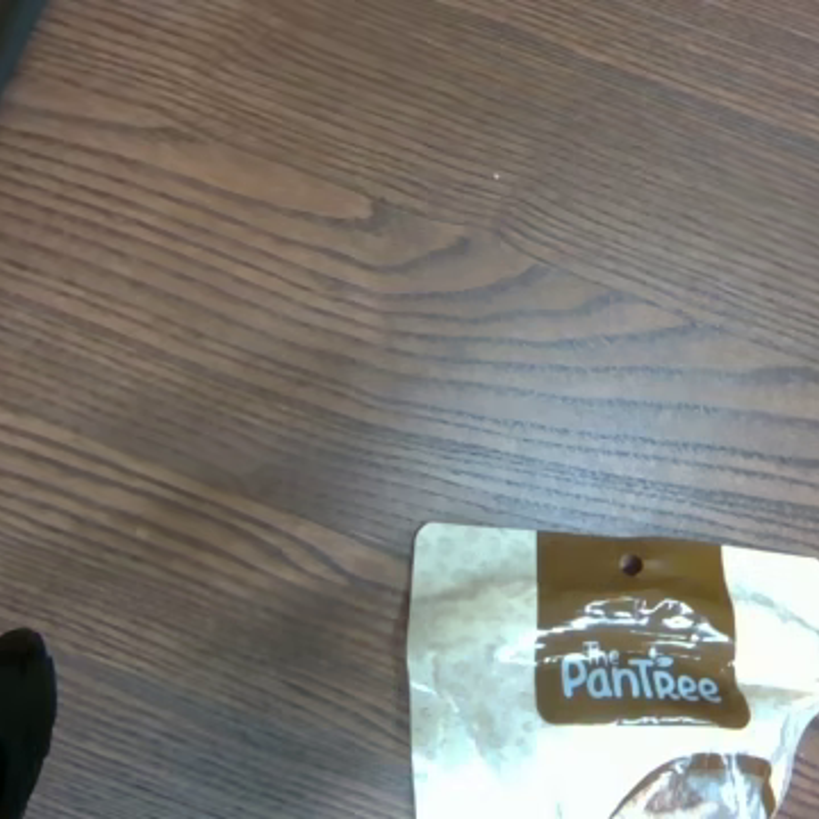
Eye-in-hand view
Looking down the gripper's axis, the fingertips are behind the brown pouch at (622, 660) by 114mm.
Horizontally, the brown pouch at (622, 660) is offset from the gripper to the right.
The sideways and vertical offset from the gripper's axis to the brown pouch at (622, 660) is 65mm right and 111mm down.
